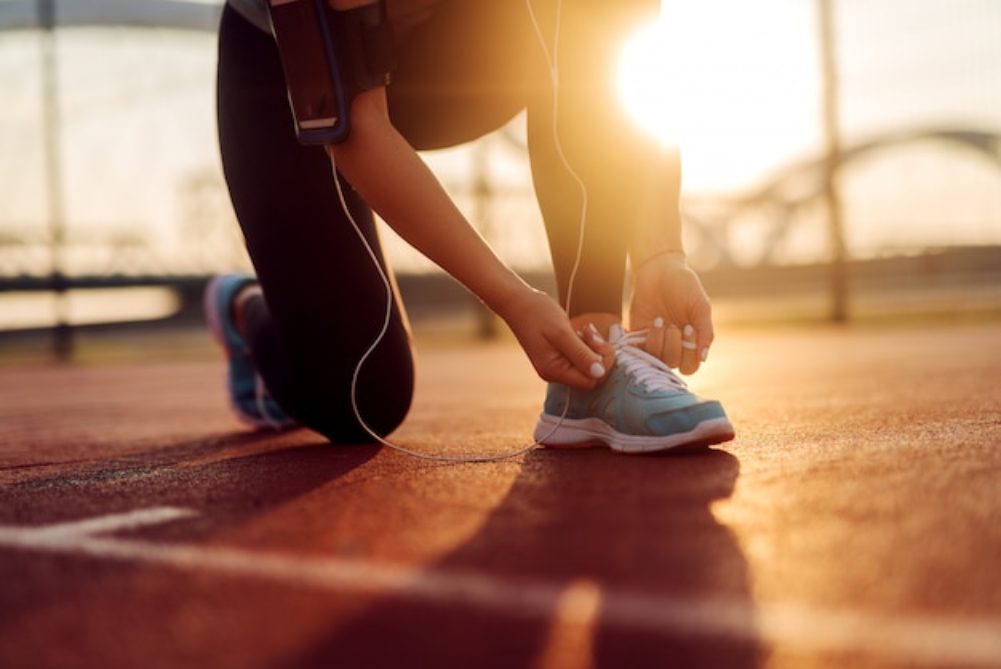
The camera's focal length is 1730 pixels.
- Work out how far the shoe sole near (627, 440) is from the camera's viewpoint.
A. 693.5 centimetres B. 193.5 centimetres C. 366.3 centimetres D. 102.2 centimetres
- B.
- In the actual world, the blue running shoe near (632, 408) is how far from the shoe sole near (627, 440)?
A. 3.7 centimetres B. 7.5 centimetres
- A.
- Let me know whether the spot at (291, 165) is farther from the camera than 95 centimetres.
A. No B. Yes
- B.
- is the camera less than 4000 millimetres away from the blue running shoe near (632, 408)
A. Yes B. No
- A.
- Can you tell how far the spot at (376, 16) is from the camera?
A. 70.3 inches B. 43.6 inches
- A.
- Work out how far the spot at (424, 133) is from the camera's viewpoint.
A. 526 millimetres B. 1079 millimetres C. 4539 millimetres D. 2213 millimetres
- D.
